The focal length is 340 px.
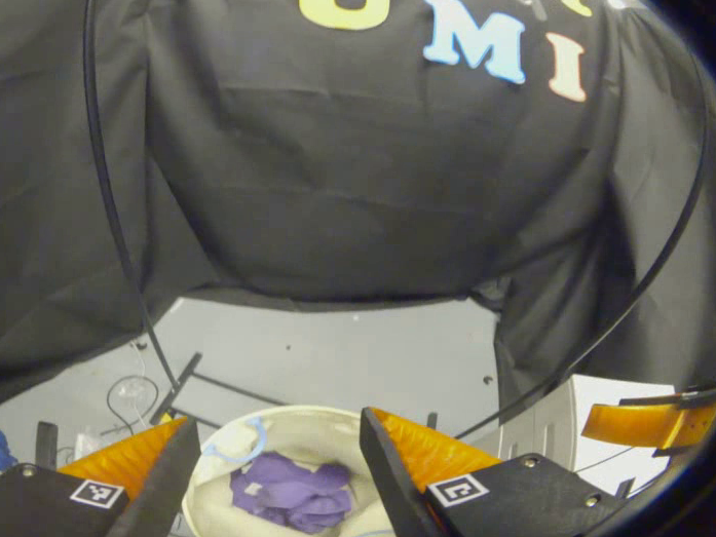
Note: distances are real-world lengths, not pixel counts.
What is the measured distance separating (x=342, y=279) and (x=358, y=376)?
1.393 feet

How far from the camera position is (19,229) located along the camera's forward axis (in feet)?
1.592

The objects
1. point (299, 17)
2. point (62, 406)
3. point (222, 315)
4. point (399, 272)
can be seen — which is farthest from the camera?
point (399, 272)

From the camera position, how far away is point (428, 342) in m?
1.260

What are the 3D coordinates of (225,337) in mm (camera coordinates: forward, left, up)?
(1023, 439, -272)

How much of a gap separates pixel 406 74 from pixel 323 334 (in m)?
1.026

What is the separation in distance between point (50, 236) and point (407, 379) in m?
1.240

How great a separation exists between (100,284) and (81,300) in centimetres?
8.4

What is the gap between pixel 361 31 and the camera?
2.471 ft

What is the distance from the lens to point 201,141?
87.3 centimetres

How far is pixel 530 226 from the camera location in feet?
4.075

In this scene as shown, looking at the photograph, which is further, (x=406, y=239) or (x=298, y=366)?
(x=406, y=239)

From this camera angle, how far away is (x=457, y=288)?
1466 mm

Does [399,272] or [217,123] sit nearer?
[217,123]

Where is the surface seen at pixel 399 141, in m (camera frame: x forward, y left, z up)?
(0.954, -0.148, 0.443)

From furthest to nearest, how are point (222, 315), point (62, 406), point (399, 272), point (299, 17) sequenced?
point (399, 272) > point (222, 315) > point (299, 17) > point (62, 406)

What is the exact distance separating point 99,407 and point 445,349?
1231 mm

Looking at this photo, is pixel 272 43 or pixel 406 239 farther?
pixel 406 239

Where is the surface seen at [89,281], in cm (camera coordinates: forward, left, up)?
(73.7, 78.9, -5.6)

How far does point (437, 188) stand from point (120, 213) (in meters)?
1.036

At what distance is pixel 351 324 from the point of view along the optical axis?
1235mm

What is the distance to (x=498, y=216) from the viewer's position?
119.2 cm

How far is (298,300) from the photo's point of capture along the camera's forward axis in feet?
4.198
